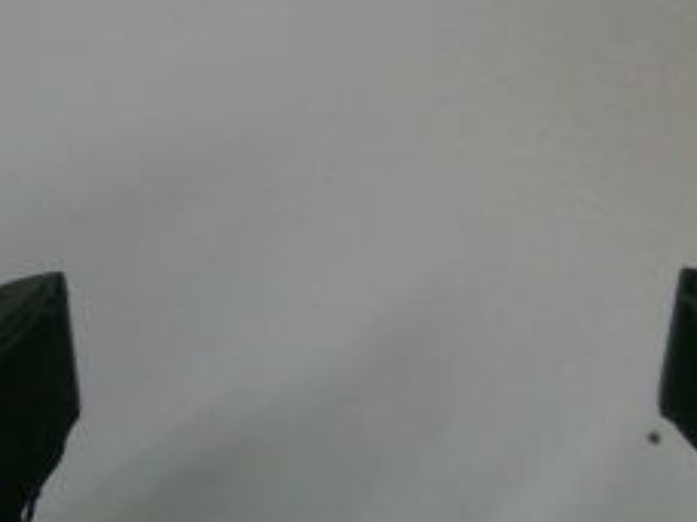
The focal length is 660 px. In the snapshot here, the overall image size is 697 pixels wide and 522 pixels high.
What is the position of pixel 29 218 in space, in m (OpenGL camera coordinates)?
(-0.076, 0.010, -0.152)

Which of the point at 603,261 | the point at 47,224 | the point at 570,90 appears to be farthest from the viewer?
the point at 570,90

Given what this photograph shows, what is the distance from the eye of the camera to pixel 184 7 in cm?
21.1

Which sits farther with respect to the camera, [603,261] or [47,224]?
[603,261]

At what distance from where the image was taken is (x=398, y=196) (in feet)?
0.581

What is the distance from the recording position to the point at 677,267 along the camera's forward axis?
179 mm

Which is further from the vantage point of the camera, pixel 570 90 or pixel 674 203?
pixel 570 90

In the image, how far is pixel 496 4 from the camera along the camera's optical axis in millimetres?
242

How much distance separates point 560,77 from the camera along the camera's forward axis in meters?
0.221

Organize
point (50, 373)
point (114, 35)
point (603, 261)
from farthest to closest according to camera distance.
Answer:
point (114, 35) > point (603, 261) > point (50, 373)

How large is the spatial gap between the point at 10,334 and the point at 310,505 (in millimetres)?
71

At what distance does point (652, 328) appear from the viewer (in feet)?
0.542

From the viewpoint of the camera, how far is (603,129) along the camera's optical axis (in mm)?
209

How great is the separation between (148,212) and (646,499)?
4.98 inches

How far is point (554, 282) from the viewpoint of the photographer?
169mm

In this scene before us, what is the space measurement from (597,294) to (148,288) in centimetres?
10.9

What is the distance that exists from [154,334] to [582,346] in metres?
0.098

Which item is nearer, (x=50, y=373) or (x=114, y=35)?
(x=50, y=373)

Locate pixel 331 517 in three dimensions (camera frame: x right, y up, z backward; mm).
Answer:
(-3, -48, -124)

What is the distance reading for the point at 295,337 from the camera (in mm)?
146

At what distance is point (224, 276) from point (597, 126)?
0.128 metres

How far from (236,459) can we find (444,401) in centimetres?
4.6

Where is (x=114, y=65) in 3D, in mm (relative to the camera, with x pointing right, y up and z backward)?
(-69, 57, -189)
